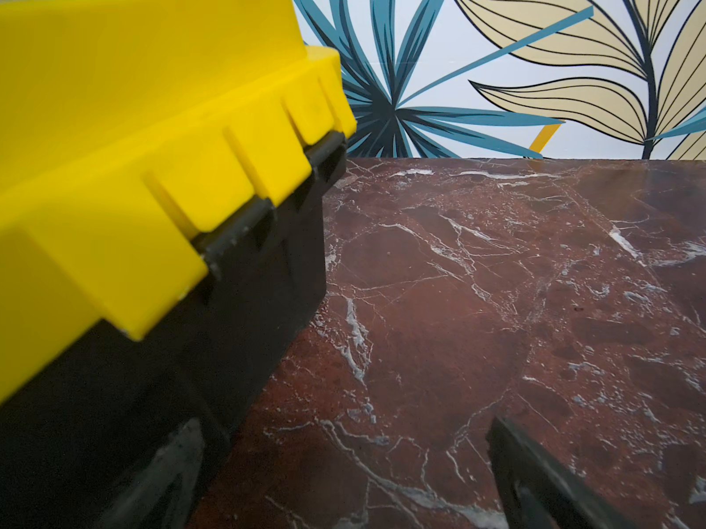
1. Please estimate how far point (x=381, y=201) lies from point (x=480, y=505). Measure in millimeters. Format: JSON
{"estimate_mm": 260}
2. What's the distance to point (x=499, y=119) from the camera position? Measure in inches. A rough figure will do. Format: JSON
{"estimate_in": 16}
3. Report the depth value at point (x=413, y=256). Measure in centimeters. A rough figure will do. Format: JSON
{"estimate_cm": 27}
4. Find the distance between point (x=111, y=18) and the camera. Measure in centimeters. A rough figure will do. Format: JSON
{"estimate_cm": 6}
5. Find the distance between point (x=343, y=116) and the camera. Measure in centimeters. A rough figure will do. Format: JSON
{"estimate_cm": 13}
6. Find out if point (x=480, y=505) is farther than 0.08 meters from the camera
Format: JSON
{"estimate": true}
